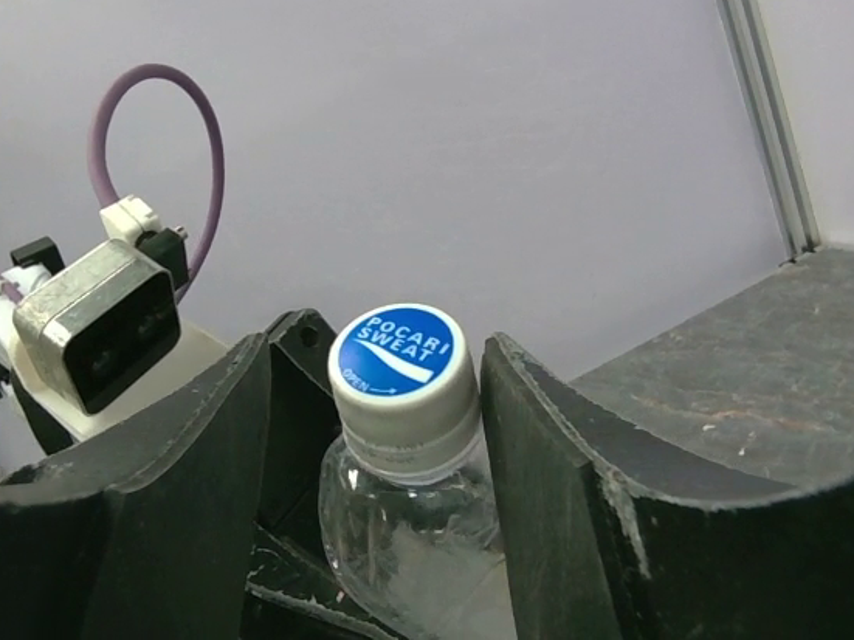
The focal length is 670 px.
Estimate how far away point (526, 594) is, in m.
0.099
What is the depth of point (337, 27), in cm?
72.4
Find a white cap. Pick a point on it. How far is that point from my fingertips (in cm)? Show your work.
Where the fingertips would meet: pixel (375, 345), depth ≈ 15.0 cm
White cap: pixel (402, 361), depth ≈ 13.2 cm
Ahead = object depth - fingertip depth = 13.2 - 15.0 = -1.8 cm
Right of the fingertips ≈ 0.5 cm
Down from the fingertips ≈ 0.1 cm
Distance = sqrt(ahead^2 + right^2 + down^2) = sqrt((-1.8)^2 + 0.5^2 + 0.1^2) = 1.9 cm
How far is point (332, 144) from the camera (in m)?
0.745
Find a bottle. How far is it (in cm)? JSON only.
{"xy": [406, 493], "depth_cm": 14.1}
